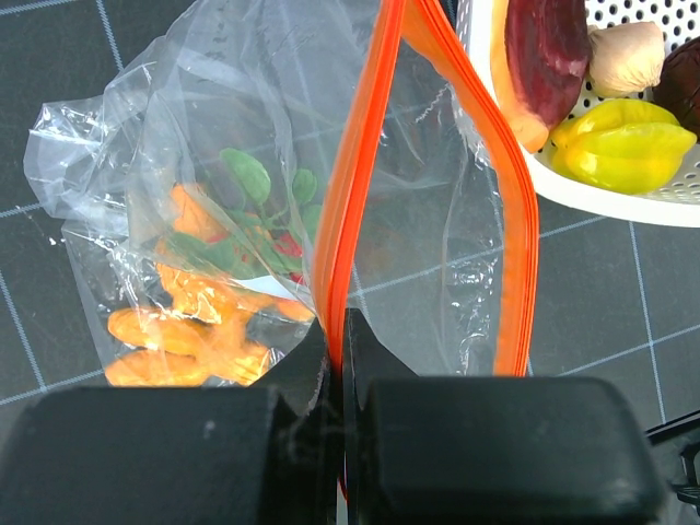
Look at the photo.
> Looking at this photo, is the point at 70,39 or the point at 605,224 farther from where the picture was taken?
Of the point at 70,39 and the point at 605,224, the one farther from the camera is the point at 605,224.
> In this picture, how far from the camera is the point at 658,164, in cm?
The point at 658,164 is at a depth of 25.9 centimeters.
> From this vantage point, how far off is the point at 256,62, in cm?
The scene depth at the point at 256,62 is 27.9 centimeters.
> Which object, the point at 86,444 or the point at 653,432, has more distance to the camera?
Of the pair the point at 86,444 and the point at 653,432, the one farther out is the point at 653,432.
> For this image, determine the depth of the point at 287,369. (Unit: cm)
The range from the camera to the point at 287,369 is 9.1 centimeters.
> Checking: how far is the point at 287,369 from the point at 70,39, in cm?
The distance separating the point at 287,369 and the point at 70,39 is roughly 26.6 centimeters.
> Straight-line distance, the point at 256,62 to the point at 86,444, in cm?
The actual distance between the point at 256,62 and the point at 86,444 is close to 29.0 centimeters.
